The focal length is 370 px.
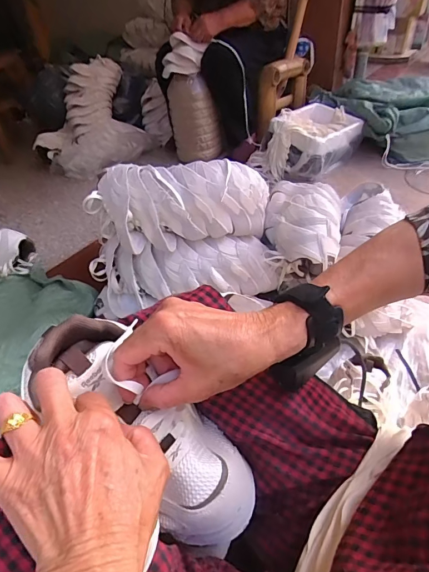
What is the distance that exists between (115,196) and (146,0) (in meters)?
1.56

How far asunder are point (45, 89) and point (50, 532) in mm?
1835

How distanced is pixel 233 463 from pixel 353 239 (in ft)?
2.17

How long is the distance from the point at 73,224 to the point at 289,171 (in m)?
0.84

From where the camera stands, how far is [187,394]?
0.946 ft

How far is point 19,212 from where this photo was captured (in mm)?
1363

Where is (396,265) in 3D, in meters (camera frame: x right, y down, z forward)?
(0.155, -0.017, 0.313)

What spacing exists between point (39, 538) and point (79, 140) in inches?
61.51

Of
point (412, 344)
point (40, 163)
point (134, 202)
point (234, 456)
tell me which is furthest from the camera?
point (40, 163)

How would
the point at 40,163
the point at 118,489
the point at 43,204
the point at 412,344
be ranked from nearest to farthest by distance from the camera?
the point at 118,489 → the point at 412,344 → the point at 43,204 → the point at 40,163

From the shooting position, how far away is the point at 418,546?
206 millimetres

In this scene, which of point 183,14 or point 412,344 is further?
point 183,14

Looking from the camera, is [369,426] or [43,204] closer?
[369,426]

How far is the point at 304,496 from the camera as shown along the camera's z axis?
331 millimetres

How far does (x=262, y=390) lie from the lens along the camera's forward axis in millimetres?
353

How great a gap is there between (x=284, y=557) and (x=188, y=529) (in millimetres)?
92

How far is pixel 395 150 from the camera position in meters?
1.59

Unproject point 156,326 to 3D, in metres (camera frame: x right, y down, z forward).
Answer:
(-0.043, 0.030, 0.277)

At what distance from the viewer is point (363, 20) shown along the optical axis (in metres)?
1.76

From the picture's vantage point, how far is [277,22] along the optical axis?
1489 mm

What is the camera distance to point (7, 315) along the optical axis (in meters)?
0.92

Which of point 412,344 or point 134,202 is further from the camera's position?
point 412,344

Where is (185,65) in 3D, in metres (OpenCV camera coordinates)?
(-0.102, -0.791, 1.361)
